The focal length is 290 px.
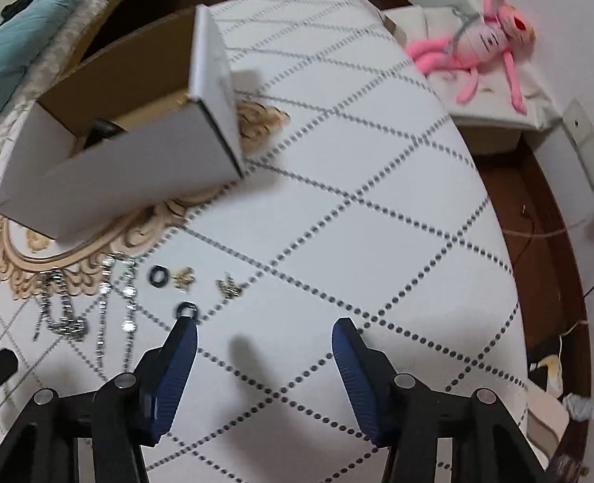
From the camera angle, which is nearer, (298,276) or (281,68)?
(298,276)

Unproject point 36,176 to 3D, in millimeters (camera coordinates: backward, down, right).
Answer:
(-165, -56, -210)

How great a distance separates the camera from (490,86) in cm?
48.3

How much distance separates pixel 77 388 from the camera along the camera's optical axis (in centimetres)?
14.2

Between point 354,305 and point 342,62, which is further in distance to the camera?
point 342,62

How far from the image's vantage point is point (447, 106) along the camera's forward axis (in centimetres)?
45.9

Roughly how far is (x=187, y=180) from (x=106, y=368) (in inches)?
5.21

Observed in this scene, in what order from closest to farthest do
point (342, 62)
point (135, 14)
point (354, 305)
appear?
point (354, 305) < point (342, 62) < point (135, 14)

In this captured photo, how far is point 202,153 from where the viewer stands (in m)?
0.144

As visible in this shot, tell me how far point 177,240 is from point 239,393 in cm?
9.7

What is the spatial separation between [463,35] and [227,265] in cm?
70.0

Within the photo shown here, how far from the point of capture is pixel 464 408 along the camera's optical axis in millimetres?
67

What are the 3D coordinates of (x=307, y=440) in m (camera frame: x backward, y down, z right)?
(-0.123, 0.100, 0.008)

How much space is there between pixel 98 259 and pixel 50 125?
5.80 inches

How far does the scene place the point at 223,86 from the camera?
160mm

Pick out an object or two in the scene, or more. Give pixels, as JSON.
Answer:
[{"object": "pink plush toy", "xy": [480, 44]}]

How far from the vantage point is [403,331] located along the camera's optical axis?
136 millimetres

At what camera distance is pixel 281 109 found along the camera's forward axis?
0.192 meters
